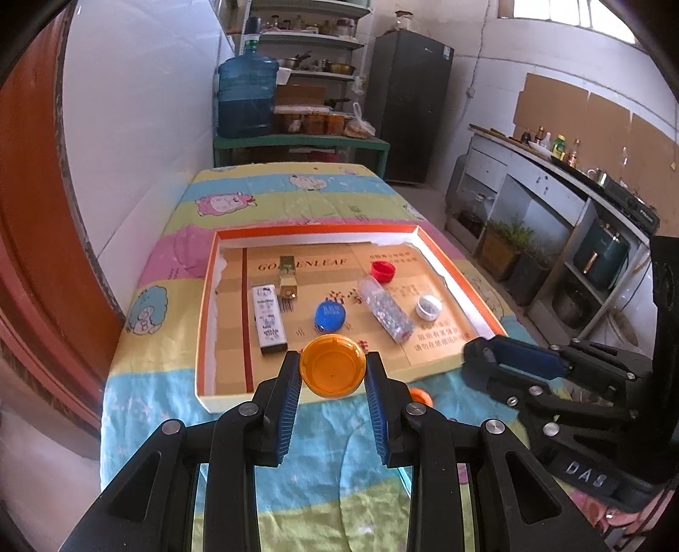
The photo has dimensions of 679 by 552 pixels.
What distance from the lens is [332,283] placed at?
0.998 feet

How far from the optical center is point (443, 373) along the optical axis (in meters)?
0.233

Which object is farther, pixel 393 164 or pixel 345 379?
pixel 393 164

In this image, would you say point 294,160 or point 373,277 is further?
point 294,160

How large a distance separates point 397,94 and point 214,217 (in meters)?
2.057

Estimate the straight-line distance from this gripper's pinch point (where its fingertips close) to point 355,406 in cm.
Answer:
9.4

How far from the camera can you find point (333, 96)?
190.0 centimetres

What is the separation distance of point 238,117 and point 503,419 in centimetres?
125.8

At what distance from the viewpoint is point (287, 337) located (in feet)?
0.796

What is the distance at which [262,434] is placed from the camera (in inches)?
2.87

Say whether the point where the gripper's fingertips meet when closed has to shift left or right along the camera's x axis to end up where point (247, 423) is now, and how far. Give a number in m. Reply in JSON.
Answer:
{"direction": "left", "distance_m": 0.027}

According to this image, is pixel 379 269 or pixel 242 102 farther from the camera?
pixel 242 102

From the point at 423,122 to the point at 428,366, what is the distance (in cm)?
237.5

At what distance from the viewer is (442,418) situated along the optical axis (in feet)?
0.238

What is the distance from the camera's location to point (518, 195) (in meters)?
1.176

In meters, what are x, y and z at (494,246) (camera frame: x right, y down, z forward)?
(0.891, -0.247, 1.257)

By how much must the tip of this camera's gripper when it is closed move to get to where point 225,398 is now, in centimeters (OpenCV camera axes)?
(-7.5, 3.9, 2.8)

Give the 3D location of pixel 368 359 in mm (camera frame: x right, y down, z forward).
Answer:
(15, 31, 115)

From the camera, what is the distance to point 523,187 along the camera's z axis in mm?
1135

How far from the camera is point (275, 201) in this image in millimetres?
468

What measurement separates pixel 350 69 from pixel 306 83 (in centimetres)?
41.0

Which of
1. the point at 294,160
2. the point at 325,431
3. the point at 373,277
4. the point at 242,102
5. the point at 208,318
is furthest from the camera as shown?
the point at 294,160

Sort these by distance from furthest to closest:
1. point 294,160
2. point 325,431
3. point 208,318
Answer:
1. point 294,160
2. point 208,318
3. point 325,431

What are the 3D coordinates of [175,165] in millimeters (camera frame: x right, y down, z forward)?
(-333, -262, 427)

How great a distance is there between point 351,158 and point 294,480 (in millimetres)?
2618

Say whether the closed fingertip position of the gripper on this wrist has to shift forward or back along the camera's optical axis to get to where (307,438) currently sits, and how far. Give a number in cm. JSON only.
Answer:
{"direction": "forward", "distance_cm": 4.5}

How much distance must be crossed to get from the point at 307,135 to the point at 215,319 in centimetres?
107.6
